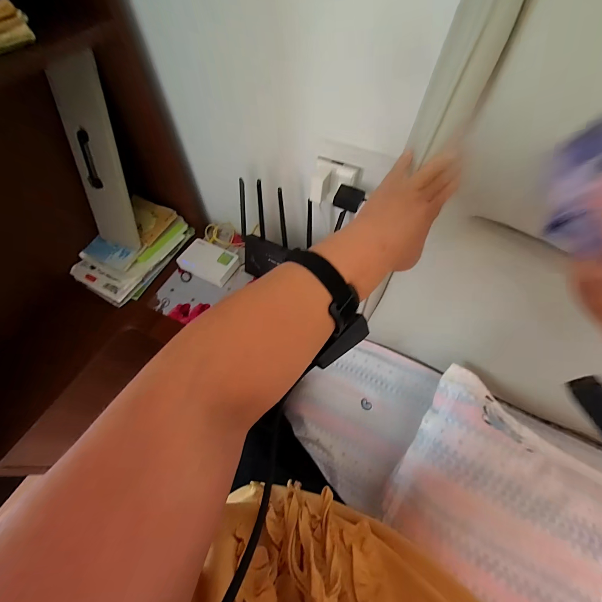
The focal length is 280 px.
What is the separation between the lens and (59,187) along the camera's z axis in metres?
0.676

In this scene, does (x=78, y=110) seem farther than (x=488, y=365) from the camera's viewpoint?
Yes

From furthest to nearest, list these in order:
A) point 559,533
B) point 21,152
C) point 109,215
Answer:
1. point 109,215
2. point 21,152
3. point 559,533

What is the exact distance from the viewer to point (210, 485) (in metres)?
0.156

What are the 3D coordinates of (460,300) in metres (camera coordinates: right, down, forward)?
(0.301, 0.000, 0.528)

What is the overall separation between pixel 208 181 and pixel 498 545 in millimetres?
983

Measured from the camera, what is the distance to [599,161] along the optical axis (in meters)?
0.231

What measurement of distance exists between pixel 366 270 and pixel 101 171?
73.0 centimetres

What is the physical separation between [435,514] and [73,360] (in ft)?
3.000

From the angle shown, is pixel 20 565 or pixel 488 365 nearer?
pixel 20 565

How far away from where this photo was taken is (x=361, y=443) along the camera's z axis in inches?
23.69

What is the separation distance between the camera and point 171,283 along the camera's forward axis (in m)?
0.813

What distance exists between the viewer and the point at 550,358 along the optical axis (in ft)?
1.446

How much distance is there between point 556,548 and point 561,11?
0.641 metres

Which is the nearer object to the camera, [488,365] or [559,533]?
[559,533]

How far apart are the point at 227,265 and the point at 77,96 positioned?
1.538ft

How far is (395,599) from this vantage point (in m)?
0.218

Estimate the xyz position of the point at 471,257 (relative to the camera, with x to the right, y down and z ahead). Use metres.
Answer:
(0.308, -0.078, 0.506)

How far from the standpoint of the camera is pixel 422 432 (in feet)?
1.587

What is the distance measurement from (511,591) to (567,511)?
131 mm

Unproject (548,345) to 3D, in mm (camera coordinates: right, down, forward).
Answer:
(392, 71, 442)

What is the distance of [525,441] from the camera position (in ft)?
1.522

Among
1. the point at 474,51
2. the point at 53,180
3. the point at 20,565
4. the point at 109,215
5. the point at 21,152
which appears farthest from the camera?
the point at 109,215
